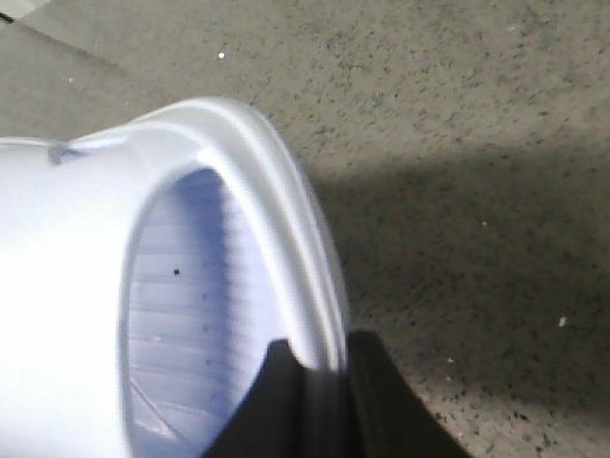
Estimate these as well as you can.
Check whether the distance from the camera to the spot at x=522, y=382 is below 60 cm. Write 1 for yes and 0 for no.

1

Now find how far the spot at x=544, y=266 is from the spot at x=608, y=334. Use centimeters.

3.7

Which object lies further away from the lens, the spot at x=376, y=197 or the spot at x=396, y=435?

spot at x=376, y=197

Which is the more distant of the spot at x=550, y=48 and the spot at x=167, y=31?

spot at x=167, y=31

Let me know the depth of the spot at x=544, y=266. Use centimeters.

25.8

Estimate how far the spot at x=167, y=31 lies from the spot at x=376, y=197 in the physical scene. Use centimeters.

32.6

